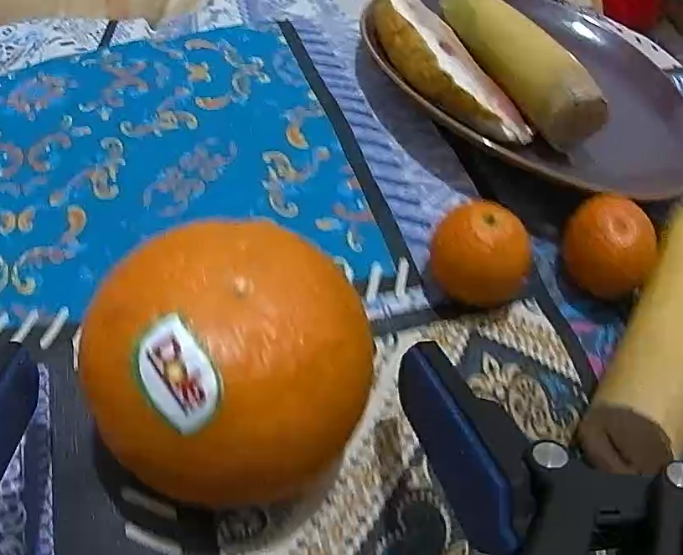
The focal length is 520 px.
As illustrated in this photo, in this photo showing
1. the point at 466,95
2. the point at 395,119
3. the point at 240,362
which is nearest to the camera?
the point at 240,362

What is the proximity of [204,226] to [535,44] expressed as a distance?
0.589ft

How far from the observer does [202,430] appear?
8.5cm

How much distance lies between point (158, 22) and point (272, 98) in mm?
221

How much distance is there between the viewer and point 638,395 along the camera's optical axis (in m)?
0.12

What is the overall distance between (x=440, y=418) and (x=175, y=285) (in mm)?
58

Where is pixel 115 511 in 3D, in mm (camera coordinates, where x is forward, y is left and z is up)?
(111, 52, -61)

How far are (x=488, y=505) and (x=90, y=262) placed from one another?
0.446ft

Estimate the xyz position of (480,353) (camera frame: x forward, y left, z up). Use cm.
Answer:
(15.6, -4.4, -2.4)

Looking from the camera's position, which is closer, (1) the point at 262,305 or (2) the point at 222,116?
(1) the point at 262,305

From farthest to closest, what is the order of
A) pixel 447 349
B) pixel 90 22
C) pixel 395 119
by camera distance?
pixel 90 22 > pixel 395 119 > pixel 447 349

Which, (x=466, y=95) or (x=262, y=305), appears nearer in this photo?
(x=262, y=305)

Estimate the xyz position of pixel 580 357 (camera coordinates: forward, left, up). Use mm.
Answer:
(160, -82, -28)

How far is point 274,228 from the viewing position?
0.384ft

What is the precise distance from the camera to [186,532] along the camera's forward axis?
11.2 cm

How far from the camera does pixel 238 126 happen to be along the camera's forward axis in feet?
0.65

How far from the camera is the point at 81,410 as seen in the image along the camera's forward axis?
12.4cm

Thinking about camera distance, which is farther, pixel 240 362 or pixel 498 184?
pixel 498 184

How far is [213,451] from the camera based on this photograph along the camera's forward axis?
8.6cm

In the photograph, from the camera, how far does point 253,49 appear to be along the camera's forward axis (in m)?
0.24

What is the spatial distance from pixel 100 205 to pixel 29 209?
0.089 ft

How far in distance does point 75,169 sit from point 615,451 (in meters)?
0.21

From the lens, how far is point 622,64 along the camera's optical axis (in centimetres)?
26.5
